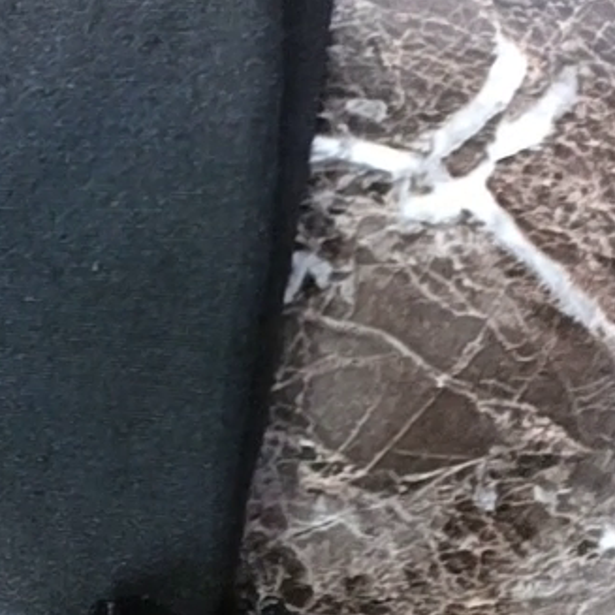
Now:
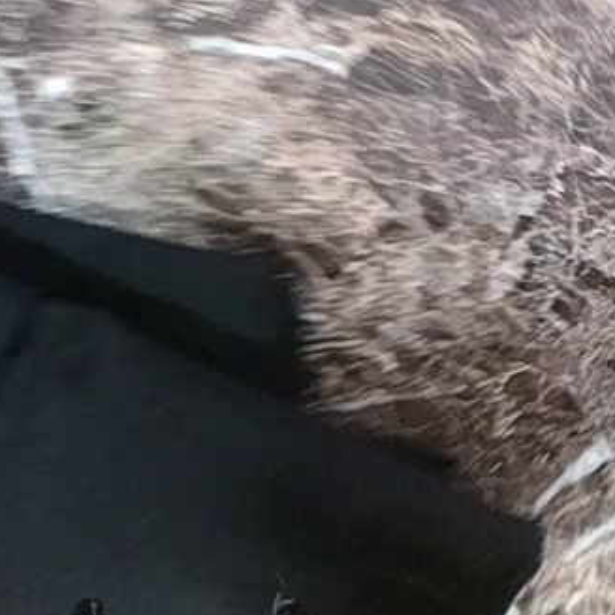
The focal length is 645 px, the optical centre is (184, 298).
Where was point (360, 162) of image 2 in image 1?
out of view
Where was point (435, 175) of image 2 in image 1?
out of view
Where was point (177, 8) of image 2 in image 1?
out of view
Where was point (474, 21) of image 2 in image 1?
out of view
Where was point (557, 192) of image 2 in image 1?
out of view
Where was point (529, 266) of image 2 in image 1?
out of view
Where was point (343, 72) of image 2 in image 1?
out of view
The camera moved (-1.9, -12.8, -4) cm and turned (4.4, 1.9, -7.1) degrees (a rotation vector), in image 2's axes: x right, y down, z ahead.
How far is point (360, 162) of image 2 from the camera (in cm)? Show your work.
Match in image 1: out of view, so can't triangulate
Depth by eye: about 15.0 cm
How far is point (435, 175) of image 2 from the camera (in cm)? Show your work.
Match in image 1: out of view, so can't triangulate
Depth by eye: about 14.4 cm
